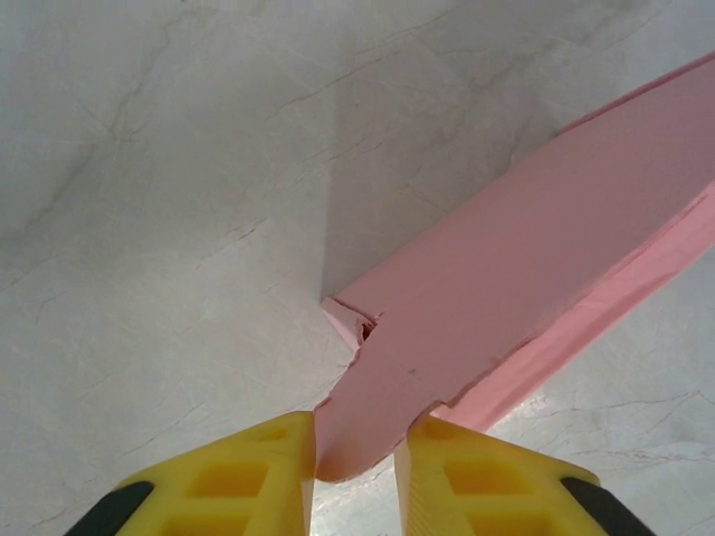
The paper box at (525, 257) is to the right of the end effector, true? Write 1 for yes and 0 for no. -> 1
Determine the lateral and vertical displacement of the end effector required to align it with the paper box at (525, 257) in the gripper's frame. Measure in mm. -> 38 right / 32 up
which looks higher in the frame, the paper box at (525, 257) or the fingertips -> the paper box at (525, 257)
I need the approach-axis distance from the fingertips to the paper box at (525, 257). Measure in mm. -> 21
